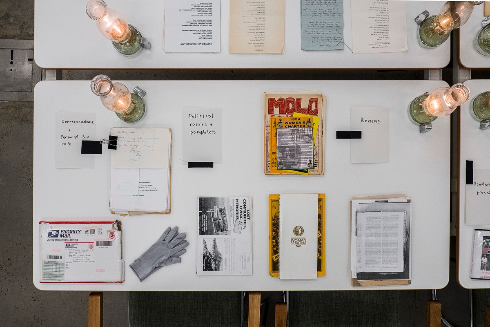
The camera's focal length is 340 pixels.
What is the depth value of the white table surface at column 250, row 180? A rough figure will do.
About 127 cm

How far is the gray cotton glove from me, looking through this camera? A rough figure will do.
About 127 cm

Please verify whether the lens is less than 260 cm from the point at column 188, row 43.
Yes

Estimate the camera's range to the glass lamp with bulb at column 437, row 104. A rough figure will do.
About 117 cm

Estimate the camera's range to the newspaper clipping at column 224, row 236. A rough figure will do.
About 126 cm

